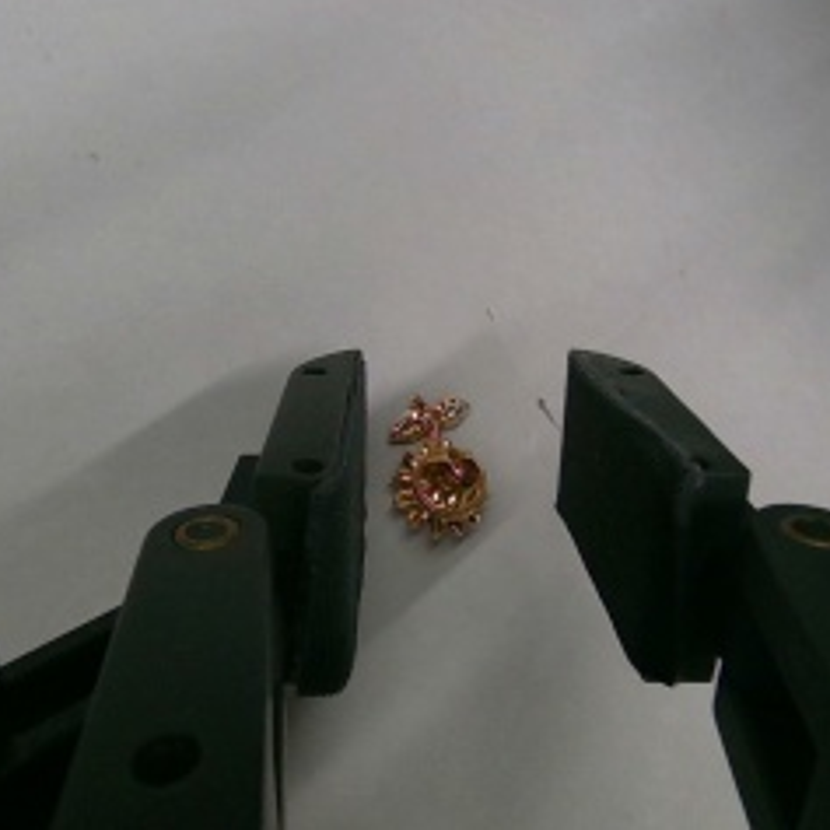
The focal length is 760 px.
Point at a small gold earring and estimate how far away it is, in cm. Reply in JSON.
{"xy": [436, 471], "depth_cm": 11.5}
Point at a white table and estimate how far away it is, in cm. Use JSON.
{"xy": [22, 201], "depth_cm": 10.3}
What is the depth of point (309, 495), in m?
0.07
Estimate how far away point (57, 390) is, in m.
0.10
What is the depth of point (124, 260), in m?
0.11
